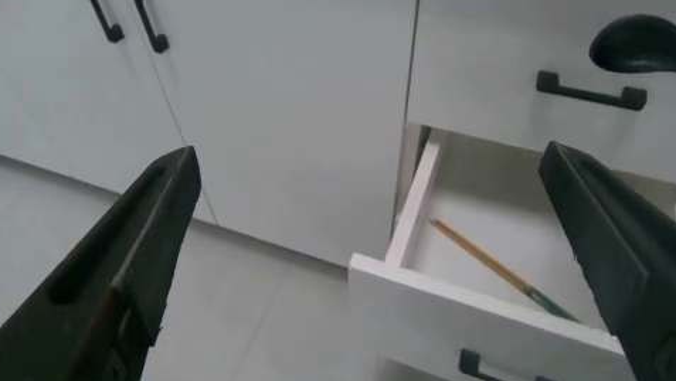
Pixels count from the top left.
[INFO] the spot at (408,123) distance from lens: 60 cm
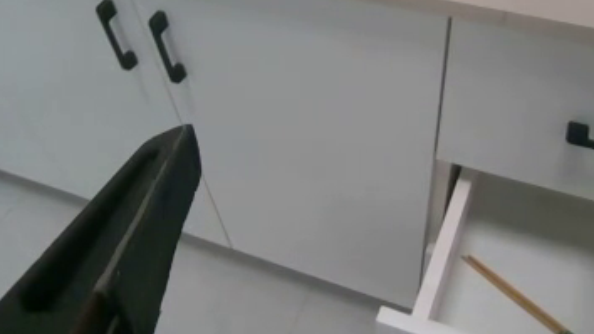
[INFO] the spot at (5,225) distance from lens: 131 cm
